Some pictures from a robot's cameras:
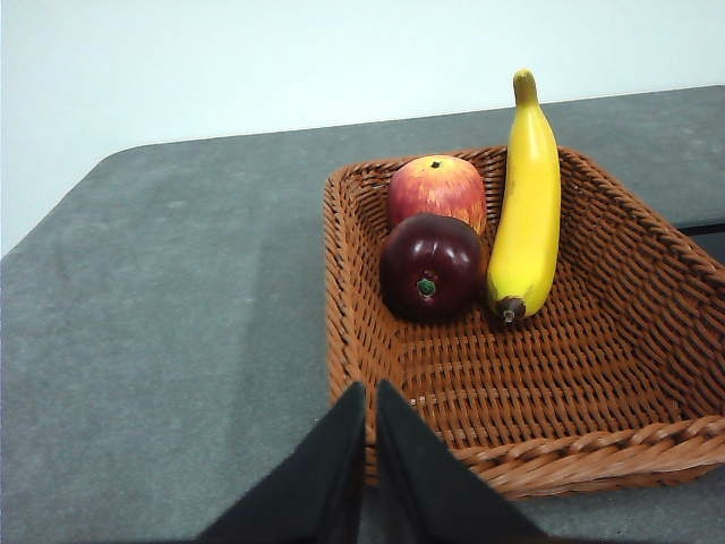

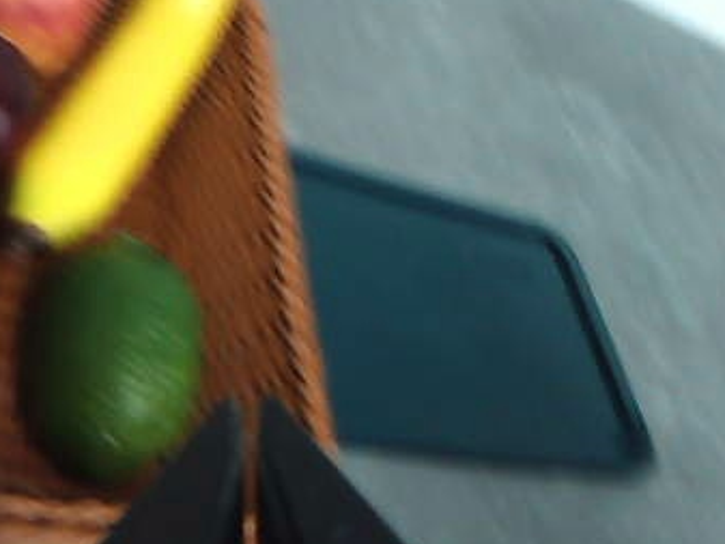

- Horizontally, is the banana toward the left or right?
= left
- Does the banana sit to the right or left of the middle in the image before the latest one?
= right
